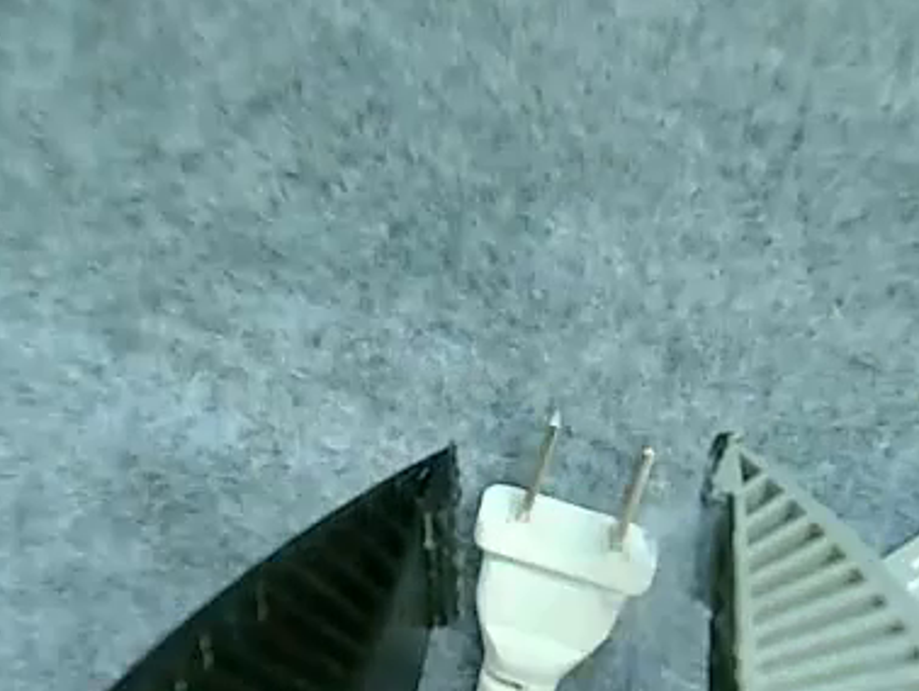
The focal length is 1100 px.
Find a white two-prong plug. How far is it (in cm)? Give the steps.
Position in the image: (560, 570)
Edges: (477, 593), (625, 600)
Size in the image = sqrt((625 - 477)^2 + (600 - 593)^2) = 148 px
Real size ≈ 1.9 cm
Depth = focal length * real size / size in the image = 1100 * 1.9 / 148 = 14.1 cm
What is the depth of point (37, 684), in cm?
16.0
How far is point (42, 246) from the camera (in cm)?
15.2
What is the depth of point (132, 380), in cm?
15.3
